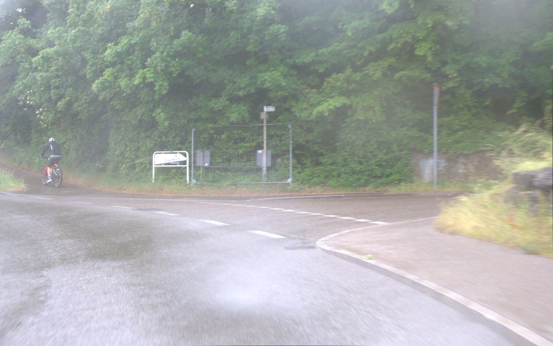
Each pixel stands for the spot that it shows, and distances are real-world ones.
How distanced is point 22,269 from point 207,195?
1712cm

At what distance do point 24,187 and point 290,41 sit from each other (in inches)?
405

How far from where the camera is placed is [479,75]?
29.0 metres

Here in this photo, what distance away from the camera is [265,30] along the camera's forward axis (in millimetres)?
29082

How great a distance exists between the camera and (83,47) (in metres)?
35.1

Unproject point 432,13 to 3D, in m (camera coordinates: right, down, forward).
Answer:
(4.44, -4.36, 27.78)

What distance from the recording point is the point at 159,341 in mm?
8012

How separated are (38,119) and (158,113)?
13.4m

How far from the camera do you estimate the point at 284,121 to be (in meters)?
30.5

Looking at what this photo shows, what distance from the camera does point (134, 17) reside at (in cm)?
3501

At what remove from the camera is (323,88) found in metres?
29.9

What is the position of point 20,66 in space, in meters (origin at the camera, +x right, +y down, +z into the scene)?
(-10.93, -4.39, 42.54)

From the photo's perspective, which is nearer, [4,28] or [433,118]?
[433,118]

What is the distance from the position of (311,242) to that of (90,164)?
22.8 metres

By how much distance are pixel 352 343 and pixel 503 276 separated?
3.91 meters

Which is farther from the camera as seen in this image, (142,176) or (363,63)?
(142,176)

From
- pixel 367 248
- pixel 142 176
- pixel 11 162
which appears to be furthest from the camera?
pixel 11 162

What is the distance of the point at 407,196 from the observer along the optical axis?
27.5 metres

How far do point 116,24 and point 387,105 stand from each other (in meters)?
11.2

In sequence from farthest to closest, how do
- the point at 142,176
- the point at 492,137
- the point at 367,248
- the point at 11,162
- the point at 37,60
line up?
the point at 11,162, the point at 37,60, the point at 142,176, the point at 492,137, the point at 367,248

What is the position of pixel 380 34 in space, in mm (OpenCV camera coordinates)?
(3257, -4135, 30508)

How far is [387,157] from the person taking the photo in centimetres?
2935

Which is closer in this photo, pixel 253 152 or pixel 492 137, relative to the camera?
pixel 492 137
